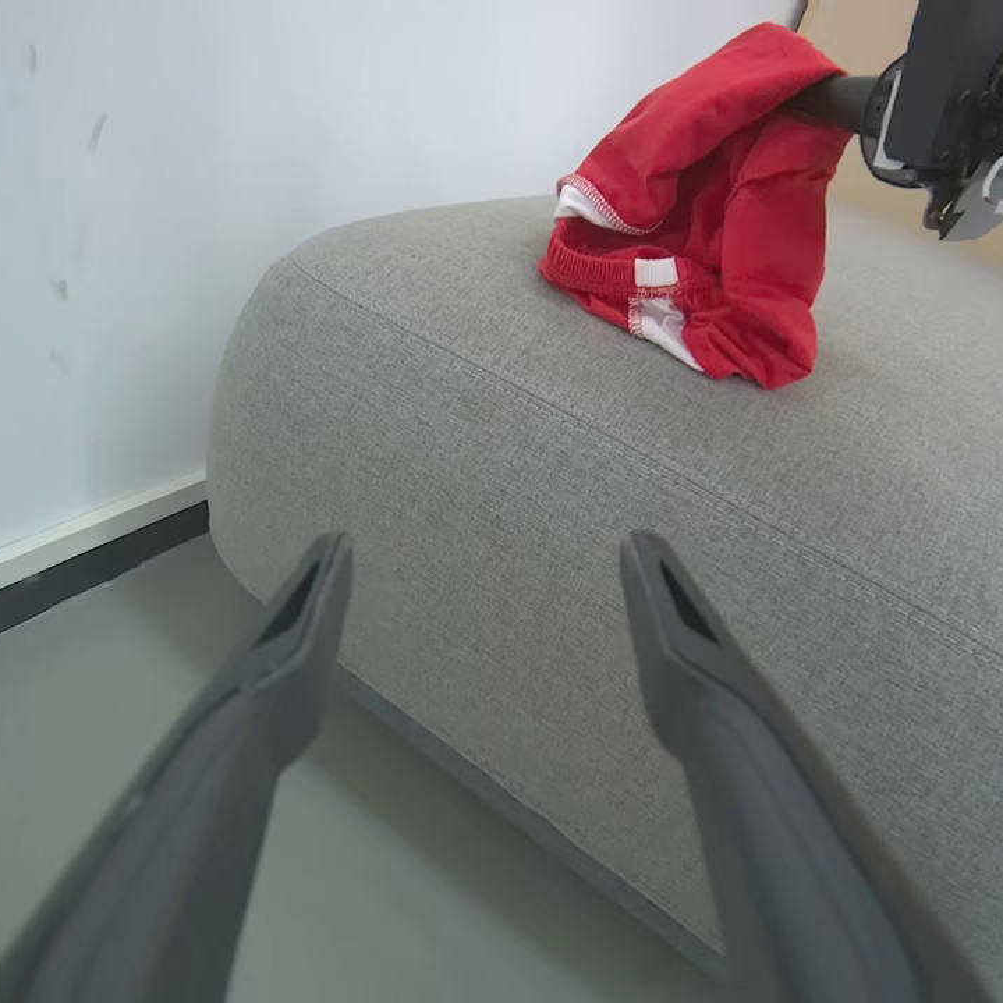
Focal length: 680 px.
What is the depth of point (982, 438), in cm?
33.8
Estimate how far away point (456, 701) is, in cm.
37.6
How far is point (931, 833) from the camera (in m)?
0.265
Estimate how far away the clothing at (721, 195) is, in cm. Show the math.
Physical size ≈ 12.8 cm
Opposite edges: (578, 167), (825, 217)
Apparent size = √((825 − 578)² + (217 − 167)²) = 252 px
Depth = focal length × physical size / apparent size = 680 × 12.8 / 252 = 34.5 cm
